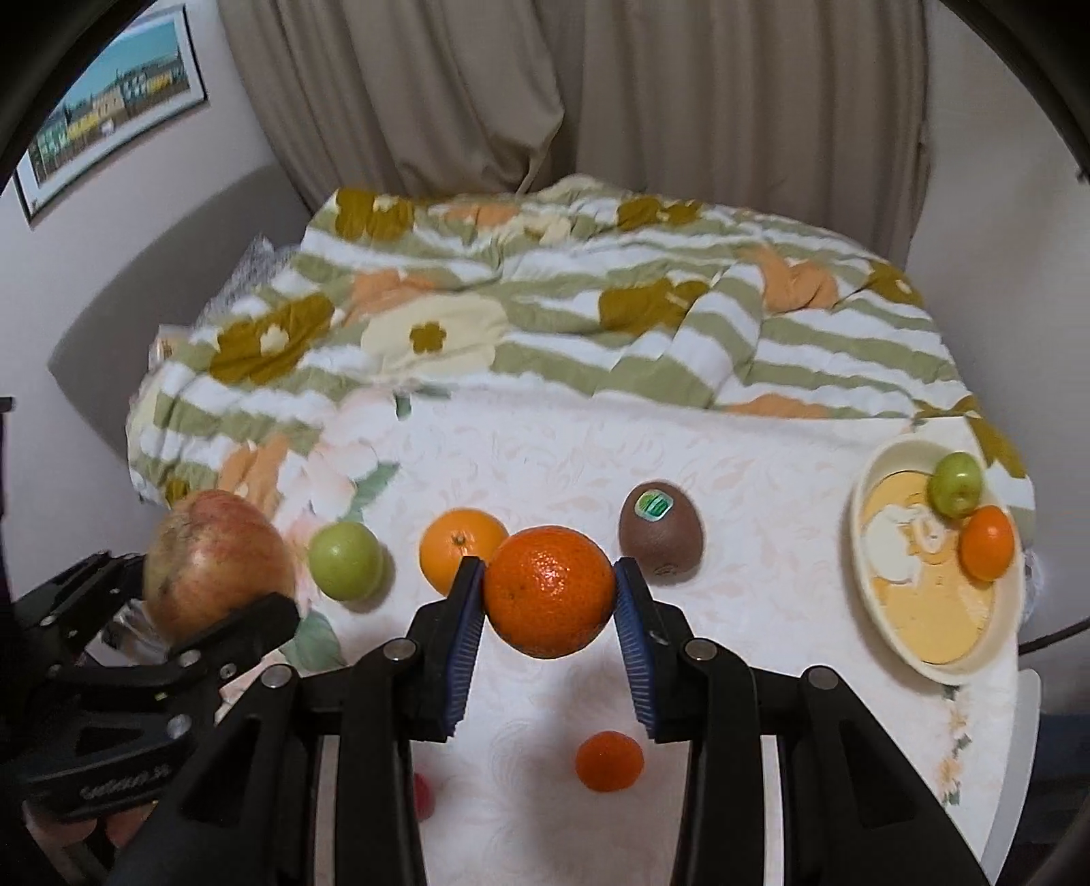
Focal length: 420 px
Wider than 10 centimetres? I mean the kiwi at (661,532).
No.
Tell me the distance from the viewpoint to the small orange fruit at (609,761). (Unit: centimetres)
17.0 centimetres.
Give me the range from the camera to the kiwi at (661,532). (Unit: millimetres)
229 millimetres.
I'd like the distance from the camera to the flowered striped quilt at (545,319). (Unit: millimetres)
686 millimetres.
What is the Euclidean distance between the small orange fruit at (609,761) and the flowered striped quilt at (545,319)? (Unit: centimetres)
65.2 centimetres.
